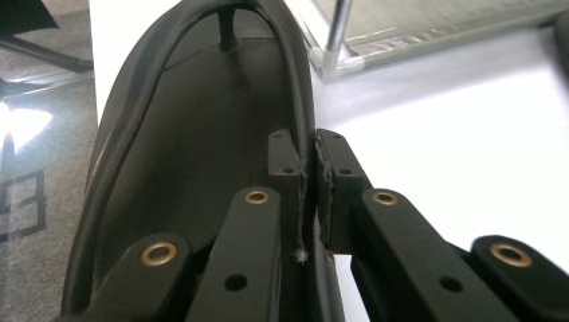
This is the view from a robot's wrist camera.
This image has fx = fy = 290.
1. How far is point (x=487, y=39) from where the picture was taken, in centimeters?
25.4 cm.
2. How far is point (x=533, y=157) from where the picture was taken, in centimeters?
19.6 cm.
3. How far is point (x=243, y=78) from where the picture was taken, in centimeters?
16.7 cm.
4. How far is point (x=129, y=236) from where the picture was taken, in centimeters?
13.4 cm.
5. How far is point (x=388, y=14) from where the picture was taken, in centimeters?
26.1 cm.
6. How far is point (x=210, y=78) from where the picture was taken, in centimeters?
17.0 cm.
